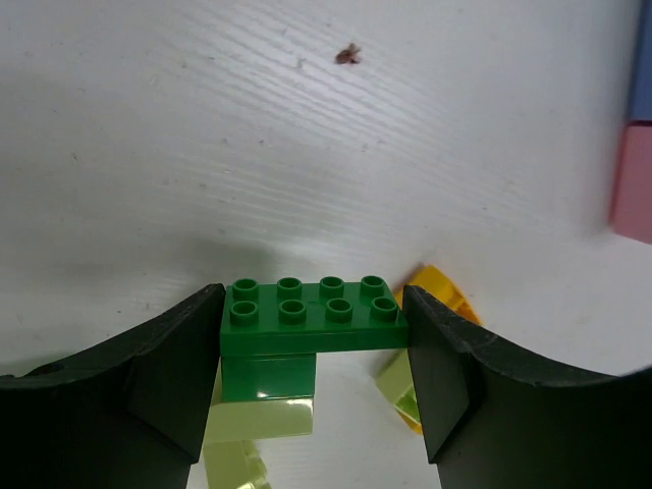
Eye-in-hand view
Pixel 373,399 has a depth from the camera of 0.234 m.
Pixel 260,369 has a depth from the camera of 0.130 m.
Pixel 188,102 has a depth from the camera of 0.146 m.
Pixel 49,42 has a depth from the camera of 0.125 m.
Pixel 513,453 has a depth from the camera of 0.063 m.
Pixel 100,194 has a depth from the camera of 0.144 m.
